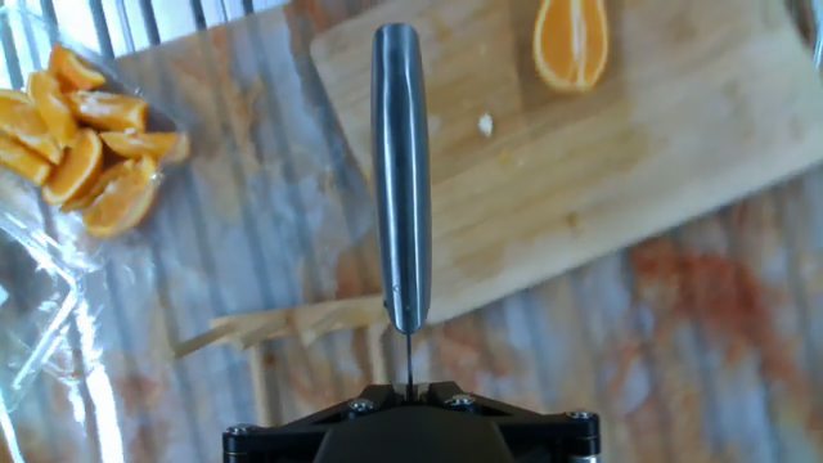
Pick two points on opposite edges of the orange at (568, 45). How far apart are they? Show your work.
Actual size ≈ 5.1 cm
Endpoints: (534, 45), (608, 45)
Size in pixels = 608 - 534 = 74 px
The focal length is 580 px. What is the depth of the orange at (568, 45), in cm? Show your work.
Depth = focal length · actual size / size in pixels = 580 · 5.1 / 74 = 40.0 cm
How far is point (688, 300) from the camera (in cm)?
43.3
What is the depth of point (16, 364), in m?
0.47
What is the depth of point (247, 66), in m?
0.46
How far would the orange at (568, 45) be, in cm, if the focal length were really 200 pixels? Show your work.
Depth = focal length · actual size / size in pixels = 200 · 5.1 / 74 = 13.8 cm
